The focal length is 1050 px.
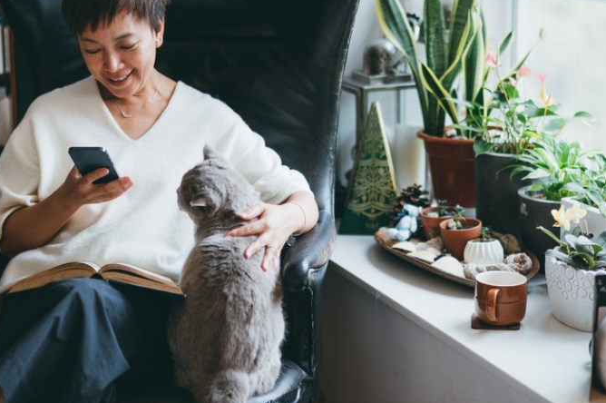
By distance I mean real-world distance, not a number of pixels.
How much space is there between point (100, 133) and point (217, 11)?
42 cm

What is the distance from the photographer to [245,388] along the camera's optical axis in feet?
6.18

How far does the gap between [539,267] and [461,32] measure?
626mm

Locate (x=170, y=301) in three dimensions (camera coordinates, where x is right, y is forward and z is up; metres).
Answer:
(-0.25, 2.04, -0.19)

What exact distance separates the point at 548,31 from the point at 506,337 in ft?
3.26

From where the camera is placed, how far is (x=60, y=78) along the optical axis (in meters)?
2.30

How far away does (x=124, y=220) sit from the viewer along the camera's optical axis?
2082 millimetres

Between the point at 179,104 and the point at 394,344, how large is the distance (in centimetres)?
71

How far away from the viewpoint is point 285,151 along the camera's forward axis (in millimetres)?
2356

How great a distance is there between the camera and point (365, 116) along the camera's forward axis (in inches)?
107

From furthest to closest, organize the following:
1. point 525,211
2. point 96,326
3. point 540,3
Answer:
point 540,3, point 525,211, point 96,326

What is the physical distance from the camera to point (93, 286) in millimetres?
1887

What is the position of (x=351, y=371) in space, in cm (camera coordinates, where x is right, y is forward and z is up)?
(12, 259, -41)

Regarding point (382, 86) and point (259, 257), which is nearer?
point (259, 257)

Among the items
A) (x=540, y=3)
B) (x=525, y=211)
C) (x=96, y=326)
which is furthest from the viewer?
(x=540, y=3)

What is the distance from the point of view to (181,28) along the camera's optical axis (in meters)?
2.37

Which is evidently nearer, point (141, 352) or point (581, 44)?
point (141, 352)

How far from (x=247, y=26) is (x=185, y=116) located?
0.31m

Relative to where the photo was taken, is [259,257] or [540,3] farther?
[540,3]

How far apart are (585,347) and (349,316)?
0.71 m

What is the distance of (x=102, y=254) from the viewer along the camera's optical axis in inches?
80.3

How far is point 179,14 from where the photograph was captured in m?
2.35

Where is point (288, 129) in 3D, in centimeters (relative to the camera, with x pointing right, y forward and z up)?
(-3, 236, 16)
